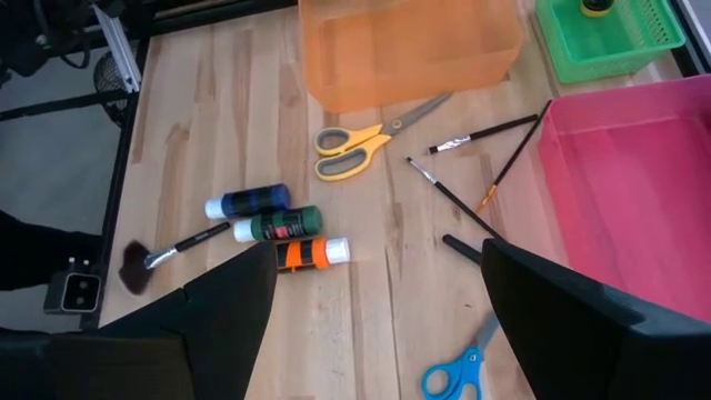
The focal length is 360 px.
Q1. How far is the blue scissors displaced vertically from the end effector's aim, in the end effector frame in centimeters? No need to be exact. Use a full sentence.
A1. In the wrist camera image, the vertical offset of the blue scissors from the gripper's pointing line is 22 cm down.

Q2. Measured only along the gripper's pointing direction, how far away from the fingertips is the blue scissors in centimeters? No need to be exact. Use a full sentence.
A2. Only counting the approach direction, the blue scissors are forward of the fingertip plane by 17 cm.

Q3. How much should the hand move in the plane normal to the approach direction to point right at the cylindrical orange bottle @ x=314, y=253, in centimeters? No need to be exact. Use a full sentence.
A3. The in-plane displacement from the gripper axis to the cylindrical orange bottle @ x=314, y=253 amounts to 5 cm left and 14 cm down.

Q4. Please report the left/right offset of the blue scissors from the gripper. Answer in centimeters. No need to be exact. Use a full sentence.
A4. Lining my fingers up with the blue scissors takes a sideways move of 10 cm right.

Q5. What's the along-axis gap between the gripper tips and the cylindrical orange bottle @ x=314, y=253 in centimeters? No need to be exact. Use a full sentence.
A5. Along the gripper's pointing direction, the cylindrical orange bottle @ x=314, y=253 lies ahead of the fingertips by 25 cm.

